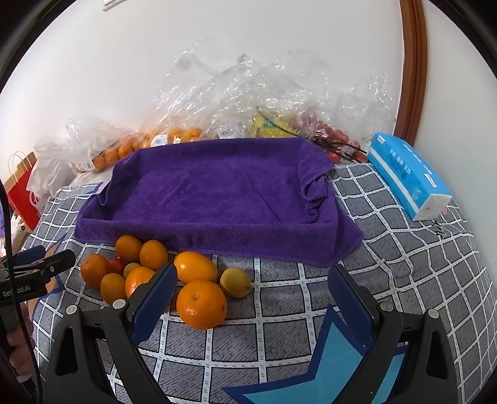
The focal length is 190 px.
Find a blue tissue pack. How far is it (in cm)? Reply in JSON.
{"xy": [407, 173], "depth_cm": 20.3}
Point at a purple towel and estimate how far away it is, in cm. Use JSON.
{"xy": [217, 186], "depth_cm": 27.5}
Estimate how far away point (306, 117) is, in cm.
30.6
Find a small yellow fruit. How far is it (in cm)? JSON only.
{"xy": [235, 283], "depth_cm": 15.1}
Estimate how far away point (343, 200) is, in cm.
24.7
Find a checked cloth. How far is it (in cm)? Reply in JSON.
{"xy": [403, 248], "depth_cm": 16.5}
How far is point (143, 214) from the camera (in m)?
0.239
